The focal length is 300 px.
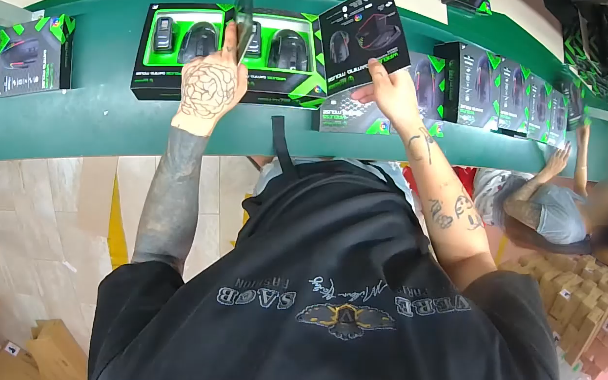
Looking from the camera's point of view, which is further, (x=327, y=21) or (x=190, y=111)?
(x=327, y=21)

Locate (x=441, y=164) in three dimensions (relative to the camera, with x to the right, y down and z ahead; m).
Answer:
(0.195, -0.035, 0.387)

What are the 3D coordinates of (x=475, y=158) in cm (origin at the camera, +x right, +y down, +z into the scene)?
(51.6, -9.1, 78.2)

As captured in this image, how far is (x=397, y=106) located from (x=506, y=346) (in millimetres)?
320

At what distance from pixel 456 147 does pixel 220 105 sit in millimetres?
642

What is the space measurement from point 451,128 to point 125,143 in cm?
76.5

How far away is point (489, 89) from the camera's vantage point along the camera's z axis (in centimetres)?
58.1

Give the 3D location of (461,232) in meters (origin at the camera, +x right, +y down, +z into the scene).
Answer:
(0.221, 0.056, 0.371)

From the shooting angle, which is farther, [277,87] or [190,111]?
[277,87]

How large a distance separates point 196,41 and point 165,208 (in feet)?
0.947

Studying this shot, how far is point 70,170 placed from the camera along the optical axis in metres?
1.058

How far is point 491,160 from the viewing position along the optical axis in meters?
0.831

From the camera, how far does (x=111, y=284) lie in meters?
0.306

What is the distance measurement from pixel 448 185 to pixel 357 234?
154 mm

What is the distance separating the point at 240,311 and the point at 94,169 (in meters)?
1.247

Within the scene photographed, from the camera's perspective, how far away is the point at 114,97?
48.2 cm

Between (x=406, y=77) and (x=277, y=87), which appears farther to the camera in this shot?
(x=277, y=87)

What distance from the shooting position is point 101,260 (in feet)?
4.001

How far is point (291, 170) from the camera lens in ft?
1.764

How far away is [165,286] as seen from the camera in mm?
294

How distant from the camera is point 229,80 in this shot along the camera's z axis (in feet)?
1.170
